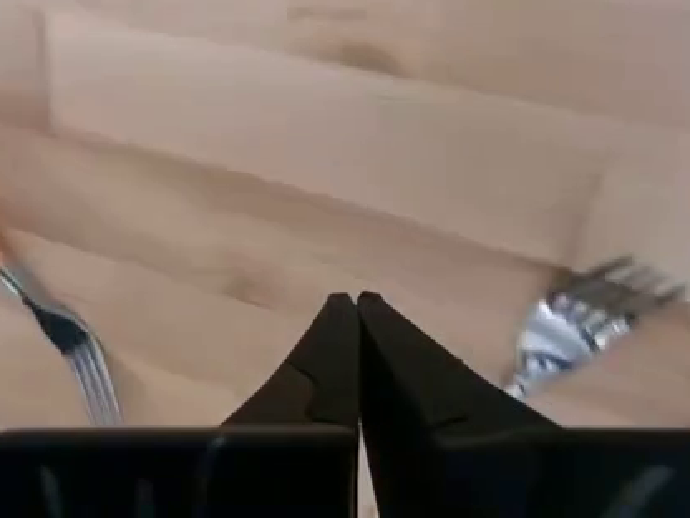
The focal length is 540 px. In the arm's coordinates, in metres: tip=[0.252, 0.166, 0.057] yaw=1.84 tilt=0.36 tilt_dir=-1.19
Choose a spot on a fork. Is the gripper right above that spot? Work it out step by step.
Fork: at (587, 312)
Where the gripper would land: (419, 203)
Offset right in the image ≈ 0.052 m
Offset up in the image ≈ -0.028 m
Image right, in the arm's axes = (cos(yaw), sin(yaw)) = (cos(1.84), sin(1.84)) = (-0.266, 0.964)
Image up, in the arm's axes = (-sin(yaw), cos(yaw)) = (-0.964, -0.266)
Move = offset right * image right + offset up * image up = 0.052 * (-0.266, 0.964) + (-0.028) * (-0.964, -0.266) = (0.013, 0.058) m
New position = tip + move = (0.252, 0.166) + (0.013, 0.058) = (0.265, 0.224) m
Distance to move = sqrt(0.013^2 + 0.058^2) = 0.059 m
Lined up (within 0.02 m)? 0.059 >= 0.02, so no
